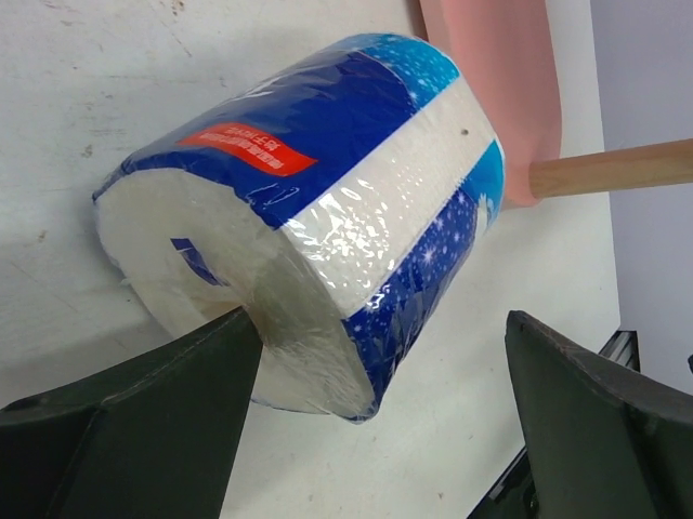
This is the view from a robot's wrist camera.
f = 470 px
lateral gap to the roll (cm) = 1.7 to the left
